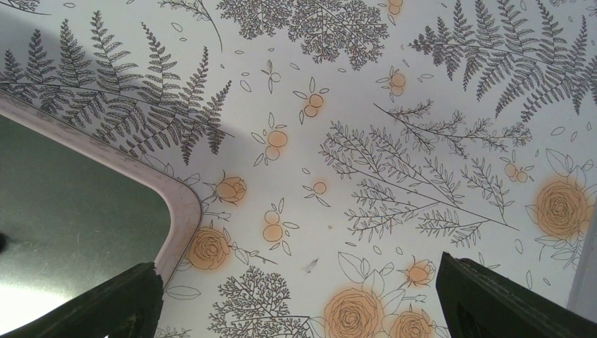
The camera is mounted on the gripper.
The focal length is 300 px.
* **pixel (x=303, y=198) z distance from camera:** 20.0cm
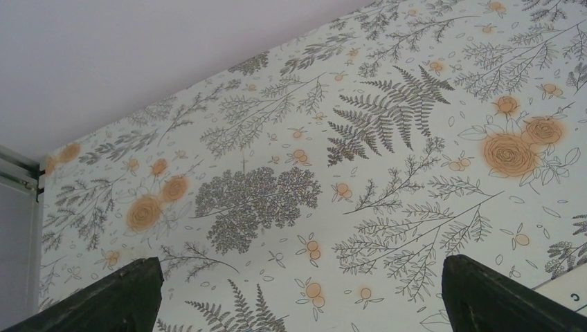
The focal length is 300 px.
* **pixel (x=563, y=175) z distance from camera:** 25.2cm
